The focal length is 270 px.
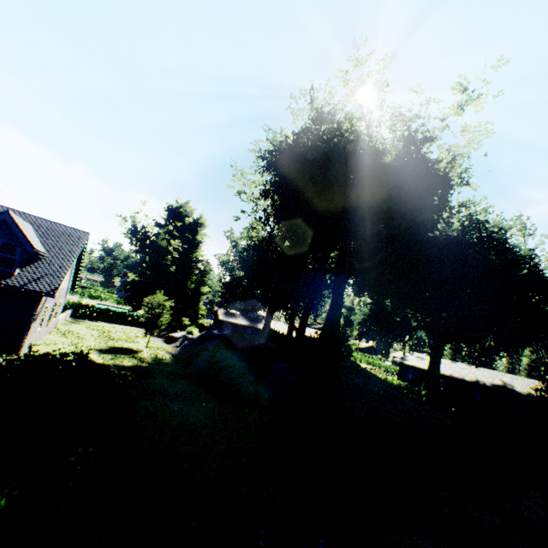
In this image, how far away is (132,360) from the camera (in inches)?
760

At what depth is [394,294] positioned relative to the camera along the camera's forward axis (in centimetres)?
4219

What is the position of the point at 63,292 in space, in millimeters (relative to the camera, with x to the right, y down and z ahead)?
(-15943, 1396, 20781)

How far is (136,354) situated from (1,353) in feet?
26.9

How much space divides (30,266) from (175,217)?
3819 centimetres

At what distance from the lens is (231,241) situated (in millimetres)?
65438

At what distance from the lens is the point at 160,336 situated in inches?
1320

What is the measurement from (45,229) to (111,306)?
59.7m

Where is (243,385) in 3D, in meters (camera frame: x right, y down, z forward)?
(-2.01, 7.39, 18.12)

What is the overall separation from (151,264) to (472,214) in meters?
46.4

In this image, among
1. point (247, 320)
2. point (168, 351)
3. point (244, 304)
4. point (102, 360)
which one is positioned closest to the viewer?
point (102, 360)

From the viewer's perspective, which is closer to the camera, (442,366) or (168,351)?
(168,351)

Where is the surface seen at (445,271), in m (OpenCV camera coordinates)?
(18.41, -0.23, 29.38)

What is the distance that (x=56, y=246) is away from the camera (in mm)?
17422

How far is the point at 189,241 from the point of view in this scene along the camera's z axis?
176ft

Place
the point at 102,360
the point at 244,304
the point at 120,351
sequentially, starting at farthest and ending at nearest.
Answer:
the point at 244,304 > the point at 120,351 > the point at 102,360

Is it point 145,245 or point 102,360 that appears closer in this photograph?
point 102,360

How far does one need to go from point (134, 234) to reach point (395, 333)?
4378 cm

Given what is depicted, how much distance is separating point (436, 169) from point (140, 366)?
29756mm

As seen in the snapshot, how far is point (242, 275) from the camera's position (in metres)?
68.5

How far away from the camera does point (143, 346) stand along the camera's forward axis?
2492 centimetres

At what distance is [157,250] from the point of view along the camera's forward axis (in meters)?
47.6

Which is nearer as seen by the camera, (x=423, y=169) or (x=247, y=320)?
(x=423, y=169)
